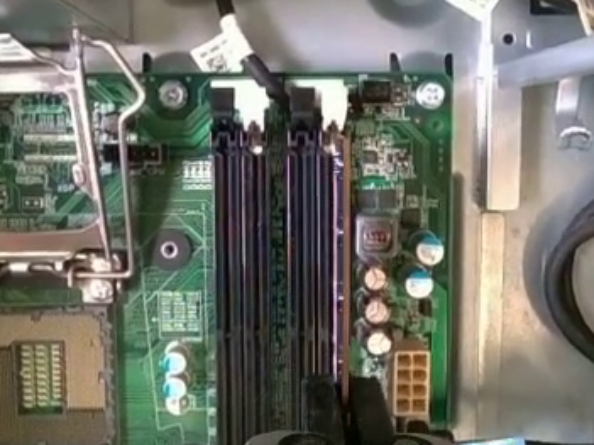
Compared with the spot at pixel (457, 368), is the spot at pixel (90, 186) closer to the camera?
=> Yes
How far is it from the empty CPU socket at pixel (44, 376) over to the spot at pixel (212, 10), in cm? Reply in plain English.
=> Measured in 3D, the distance from the empty CPU socket at pixel (44, 376) to the spot at pixel (212, 10) is 11.5 cm.
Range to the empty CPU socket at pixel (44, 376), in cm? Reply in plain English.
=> Looking through the camera, the empty CPU socket at pixel (44, 376) is about 19.3 cm away.
